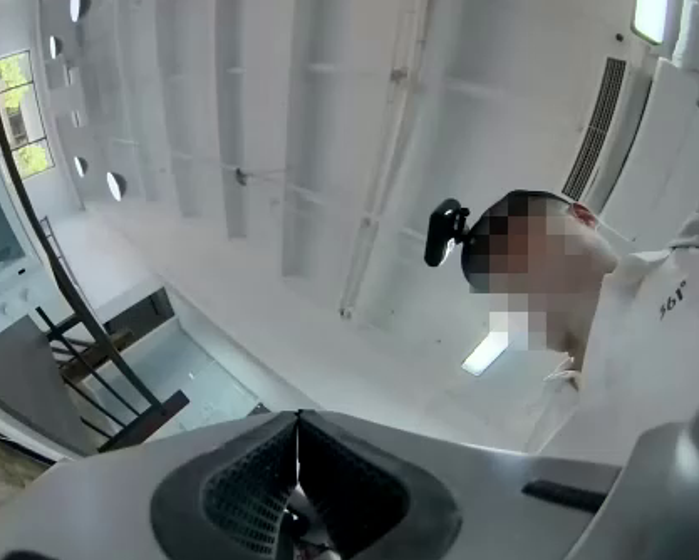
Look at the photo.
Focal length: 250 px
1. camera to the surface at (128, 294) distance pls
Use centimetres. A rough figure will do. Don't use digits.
Three hundred thirty-three centimetres
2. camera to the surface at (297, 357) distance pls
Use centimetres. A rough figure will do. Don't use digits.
Two hundred ninety-eight centimetres
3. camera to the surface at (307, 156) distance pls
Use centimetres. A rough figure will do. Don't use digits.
Two hundred seventy-four centimetres
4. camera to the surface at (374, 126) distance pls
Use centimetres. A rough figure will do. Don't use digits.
Two hundred twenty-four centimetres
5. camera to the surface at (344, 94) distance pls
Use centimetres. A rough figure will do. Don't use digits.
Two hundred twenty-two centimetres
